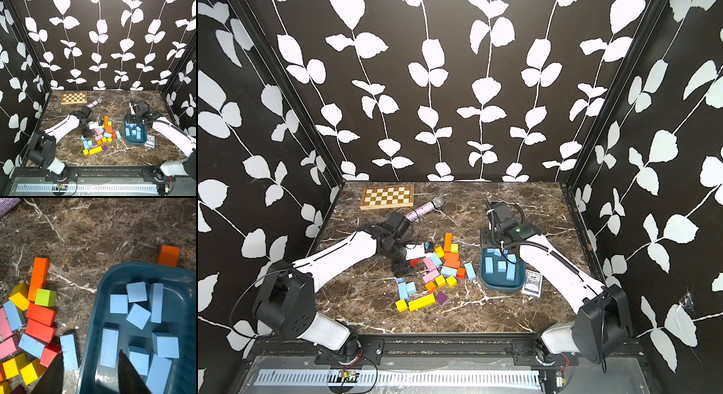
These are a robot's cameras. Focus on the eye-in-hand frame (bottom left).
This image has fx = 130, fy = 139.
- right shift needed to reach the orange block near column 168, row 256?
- yes
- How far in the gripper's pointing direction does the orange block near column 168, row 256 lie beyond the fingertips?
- 6.5 inches.
